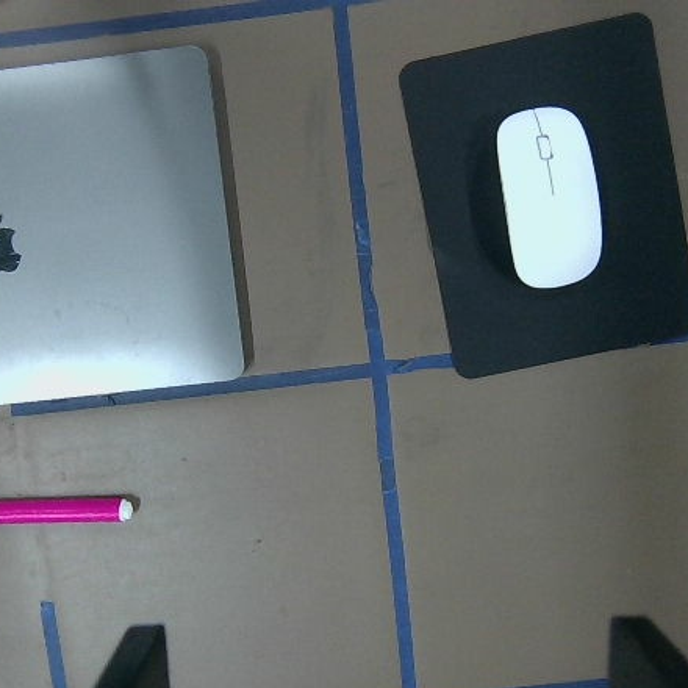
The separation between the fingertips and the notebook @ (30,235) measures 41.1cm.
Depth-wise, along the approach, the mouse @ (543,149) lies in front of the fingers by 31.4cm.
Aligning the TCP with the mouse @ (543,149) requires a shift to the right.
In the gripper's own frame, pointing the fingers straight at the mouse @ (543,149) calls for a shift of 12.0cm right and 16.5cm up.
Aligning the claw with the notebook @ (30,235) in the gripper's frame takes 21.1cm left and 11.4cm up.
